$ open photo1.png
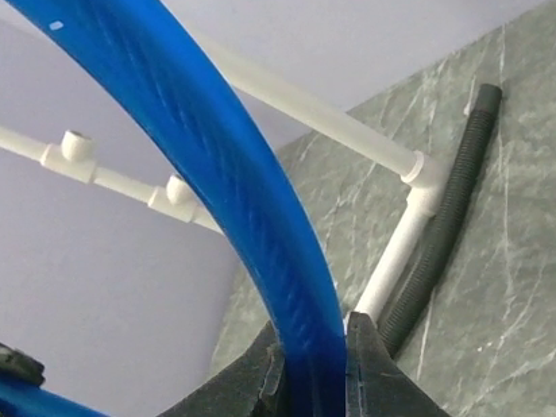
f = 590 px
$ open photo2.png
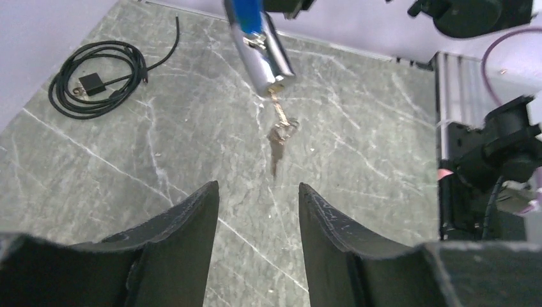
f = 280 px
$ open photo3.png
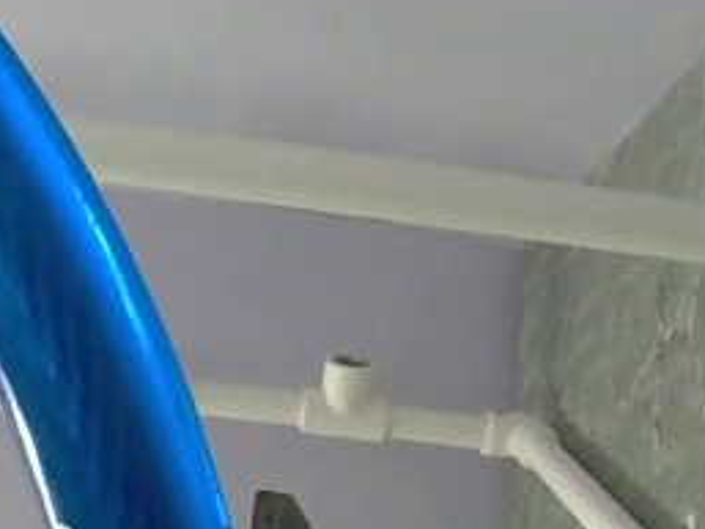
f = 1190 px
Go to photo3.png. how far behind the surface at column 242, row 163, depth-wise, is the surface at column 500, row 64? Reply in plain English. Roughly 29.0 cm farther from the camera.
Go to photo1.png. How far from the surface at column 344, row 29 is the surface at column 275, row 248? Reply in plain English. Close to 65.1 cm.
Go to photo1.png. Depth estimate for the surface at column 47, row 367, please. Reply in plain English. Somewhere near 85.4 cm.
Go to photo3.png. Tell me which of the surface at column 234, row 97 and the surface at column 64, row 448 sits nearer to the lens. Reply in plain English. It looks like the surface at column 64, row 448 is nearer.
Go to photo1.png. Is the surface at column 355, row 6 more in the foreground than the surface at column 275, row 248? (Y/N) N
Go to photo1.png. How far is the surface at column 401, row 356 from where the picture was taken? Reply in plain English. That's 53.7 cm.
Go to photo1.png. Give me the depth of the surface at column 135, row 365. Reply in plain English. About 90.8 cm.
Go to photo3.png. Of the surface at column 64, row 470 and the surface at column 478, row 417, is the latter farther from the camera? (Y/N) Y
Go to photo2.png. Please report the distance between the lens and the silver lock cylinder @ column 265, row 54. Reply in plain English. It's about 14.6 cm away.
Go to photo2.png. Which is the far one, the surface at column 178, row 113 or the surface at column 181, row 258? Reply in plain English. It's the surface at column 178, row 113.
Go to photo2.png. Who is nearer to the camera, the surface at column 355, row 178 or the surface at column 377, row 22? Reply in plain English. The surface at column 355, row 178 is closer.
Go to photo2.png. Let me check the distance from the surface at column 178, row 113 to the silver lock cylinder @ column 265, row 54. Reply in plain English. I'd say 37.0 cm.
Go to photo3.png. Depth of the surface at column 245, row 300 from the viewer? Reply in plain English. Approximately 100.5 cm.
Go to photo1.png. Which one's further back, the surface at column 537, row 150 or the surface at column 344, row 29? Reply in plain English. Farther: the surface at column 344, row 29
